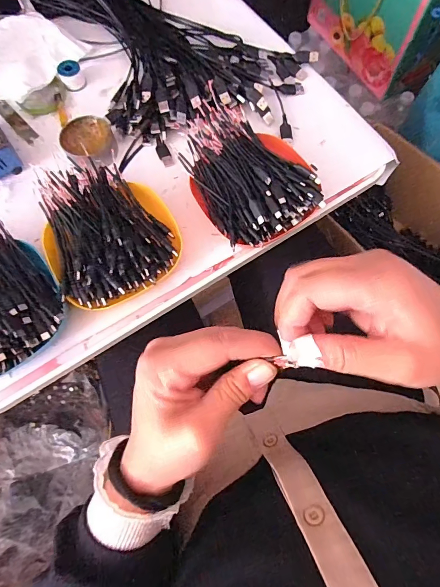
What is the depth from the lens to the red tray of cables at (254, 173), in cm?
41.6
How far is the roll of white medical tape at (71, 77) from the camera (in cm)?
49.2
